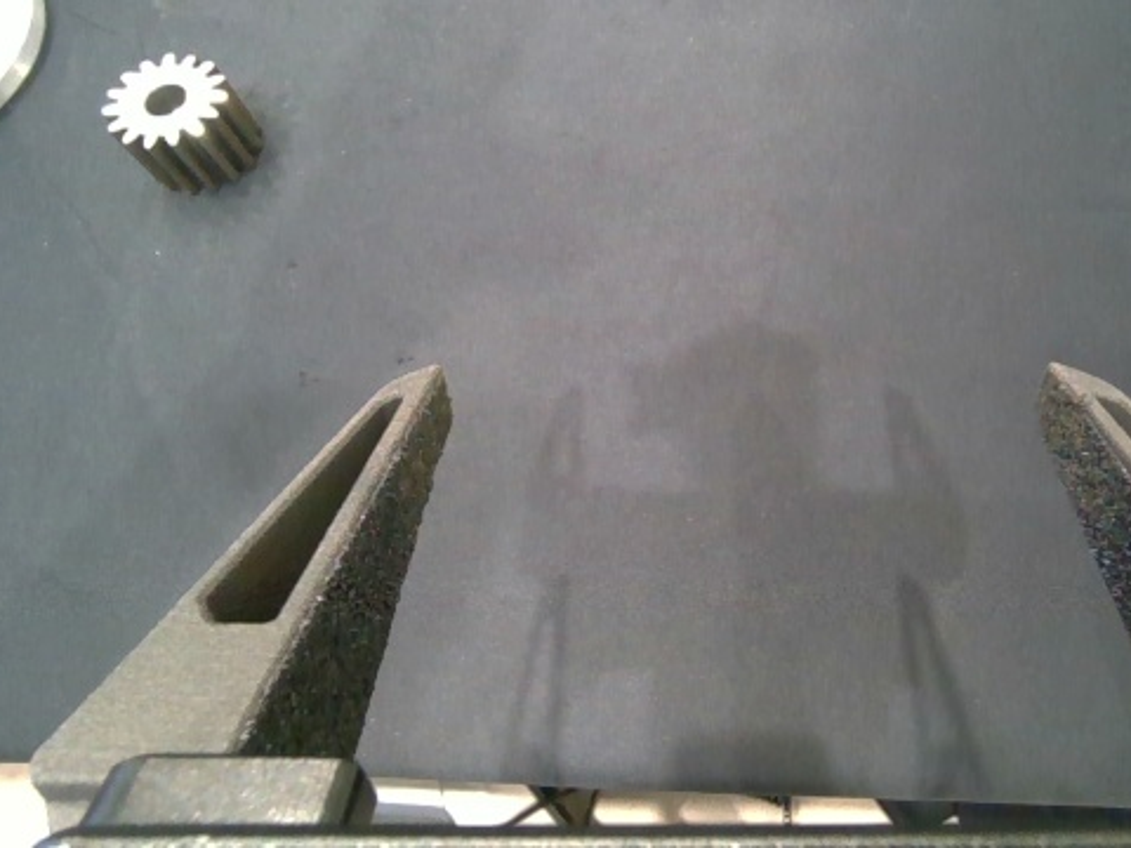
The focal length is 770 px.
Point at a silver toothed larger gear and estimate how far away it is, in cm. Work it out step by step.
Position in the image: (182, 126)
Edge pixels: (143, 164), (227, 81)
Size in the image = sqrt((227 - 143)^2 + (164 - 81)^2) = 118 px
Real size: about 4.0 cm
Depth = focal length * real size / size in the image = 770 * 4.0 / 118 = 26.1 cm
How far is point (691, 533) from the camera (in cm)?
22.6
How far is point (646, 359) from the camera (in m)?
0.247
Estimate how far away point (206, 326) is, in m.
0.258
